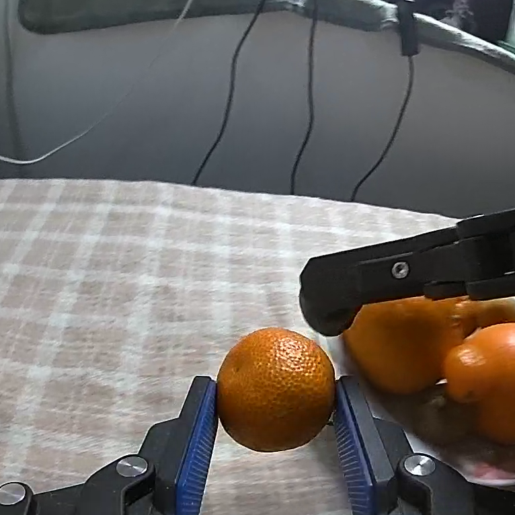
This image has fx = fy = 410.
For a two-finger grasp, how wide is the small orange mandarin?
1.3 inches.
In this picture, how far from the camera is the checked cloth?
8.6 inches.
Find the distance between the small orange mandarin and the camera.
4.2 inches.
